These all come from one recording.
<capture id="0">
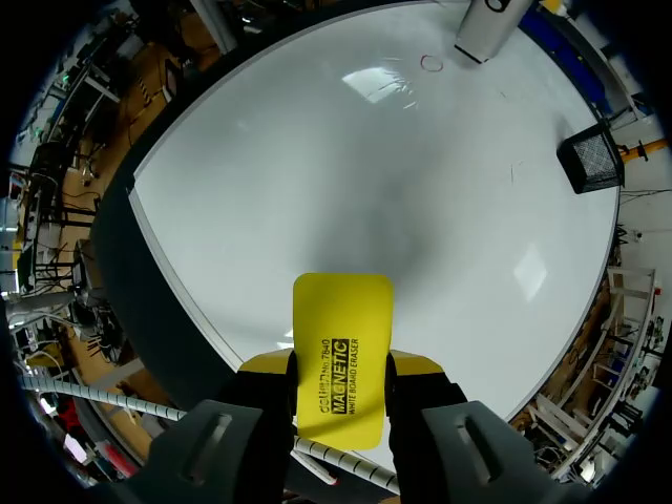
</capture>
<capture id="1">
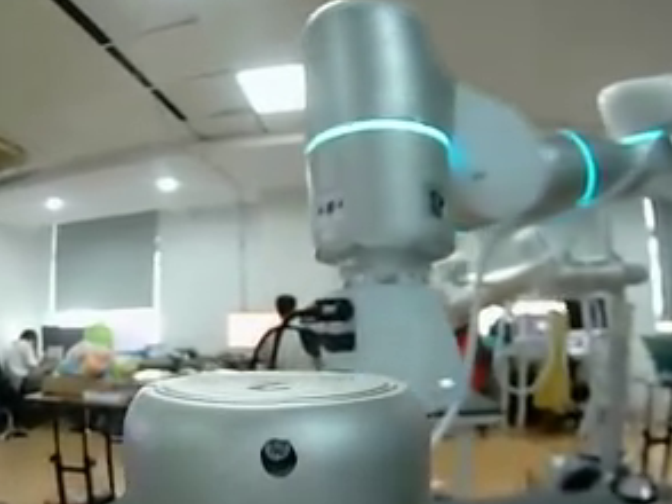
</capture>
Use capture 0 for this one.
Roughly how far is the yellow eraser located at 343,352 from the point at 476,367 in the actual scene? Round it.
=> About 7 inches
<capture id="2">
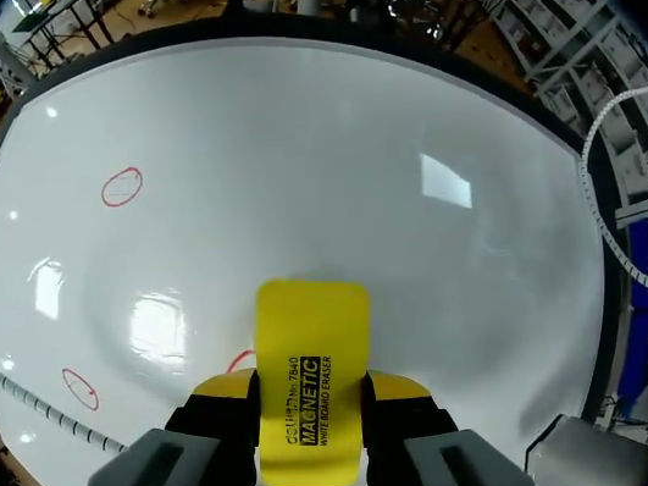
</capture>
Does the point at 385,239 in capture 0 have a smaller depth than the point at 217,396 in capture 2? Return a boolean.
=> False
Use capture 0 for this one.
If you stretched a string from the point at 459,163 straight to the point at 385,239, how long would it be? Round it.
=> About 4 inches
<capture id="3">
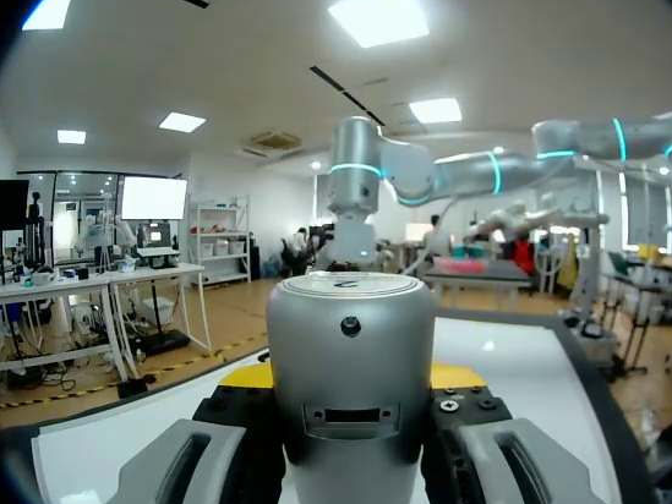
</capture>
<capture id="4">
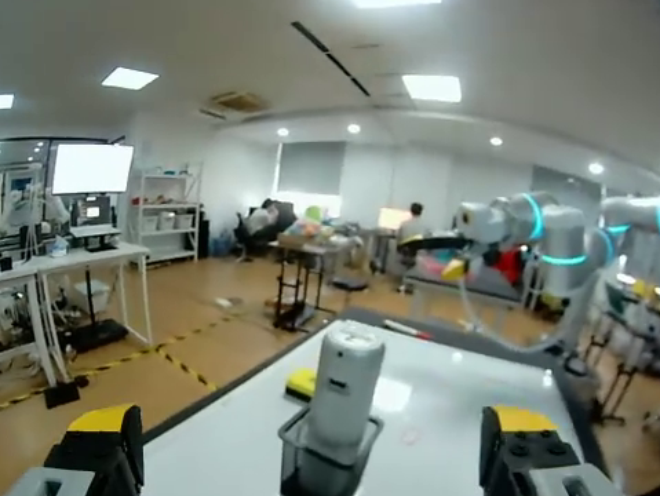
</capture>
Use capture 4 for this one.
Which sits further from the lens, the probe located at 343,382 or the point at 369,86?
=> The point at 369,86
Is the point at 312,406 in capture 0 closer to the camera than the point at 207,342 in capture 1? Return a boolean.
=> True
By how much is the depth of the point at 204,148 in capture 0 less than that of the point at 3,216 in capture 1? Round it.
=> 172 inches
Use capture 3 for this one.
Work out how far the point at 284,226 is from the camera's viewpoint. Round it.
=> About 236 inches
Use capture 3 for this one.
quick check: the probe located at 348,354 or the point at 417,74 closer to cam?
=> The probe located at 348,354
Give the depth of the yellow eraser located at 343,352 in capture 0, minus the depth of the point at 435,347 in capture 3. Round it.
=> -16 inches
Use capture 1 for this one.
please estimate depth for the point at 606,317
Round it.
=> About 78 inches
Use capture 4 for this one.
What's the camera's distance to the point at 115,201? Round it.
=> About 171 inches
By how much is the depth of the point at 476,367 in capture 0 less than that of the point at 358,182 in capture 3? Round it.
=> 11 inches
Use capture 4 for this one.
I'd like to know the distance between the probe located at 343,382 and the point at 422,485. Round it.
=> About 8 inches
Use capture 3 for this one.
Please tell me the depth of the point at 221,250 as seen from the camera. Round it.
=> About 180 inches
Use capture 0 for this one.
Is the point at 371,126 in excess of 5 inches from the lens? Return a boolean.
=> True
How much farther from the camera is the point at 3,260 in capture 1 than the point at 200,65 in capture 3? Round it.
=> 115 inches
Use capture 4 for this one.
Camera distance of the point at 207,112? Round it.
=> About 165 inches
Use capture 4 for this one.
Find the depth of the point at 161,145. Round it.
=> About 163 inches
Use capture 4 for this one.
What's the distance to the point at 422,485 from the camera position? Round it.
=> About 10 inches
